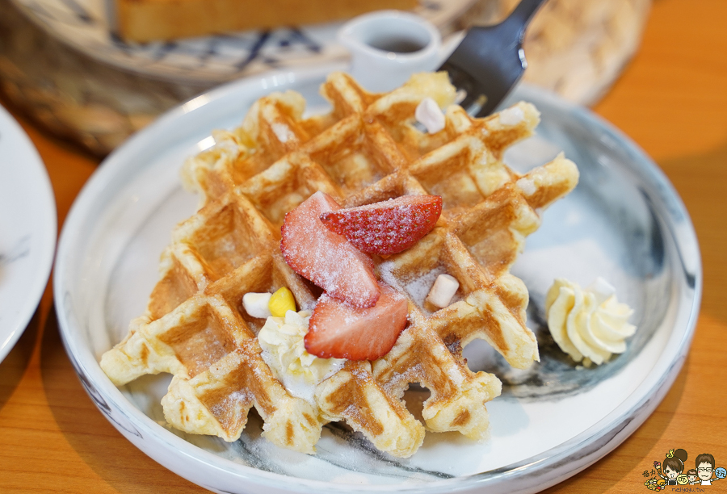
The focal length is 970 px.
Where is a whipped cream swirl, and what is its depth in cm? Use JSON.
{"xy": [294, 354], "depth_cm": 29.6}
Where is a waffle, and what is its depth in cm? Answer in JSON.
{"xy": [256, 263], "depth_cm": 31.6}
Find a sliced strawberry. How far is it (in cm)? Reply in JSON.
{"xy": [387, 223], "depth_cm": 30.5}
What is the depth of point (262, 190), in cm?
33.6
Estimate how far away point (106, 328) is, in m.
0.339
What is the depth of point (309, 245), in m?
0.305
